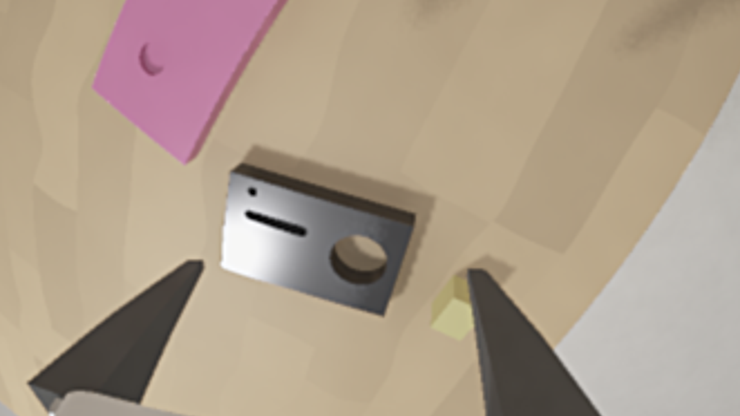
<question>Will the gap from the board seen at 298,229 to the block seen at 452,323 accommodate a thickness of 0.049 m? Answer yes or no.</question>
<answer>no</answer>
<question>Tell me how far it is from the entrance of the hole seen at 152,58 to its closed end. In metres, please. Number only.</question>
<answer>0.005</answer>
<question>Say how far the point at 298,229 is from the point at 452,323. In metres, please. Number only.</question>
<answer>0.113</answer>
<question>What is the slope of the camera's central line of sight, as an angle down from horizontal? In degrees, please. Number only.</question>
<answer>63</answer>
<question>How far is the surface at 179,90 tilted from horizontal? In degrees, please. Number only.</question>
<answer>0</answer>
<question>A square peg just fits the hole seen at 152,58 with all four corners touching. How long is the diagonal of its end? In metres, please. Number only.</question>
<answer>0.021</answer>
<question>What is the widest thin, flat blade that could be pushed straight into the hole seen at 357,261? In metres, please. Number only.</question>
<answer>0.036</answer>
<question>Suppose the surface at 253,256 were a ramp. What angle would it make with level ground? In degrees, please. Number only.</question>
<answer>0</answer>
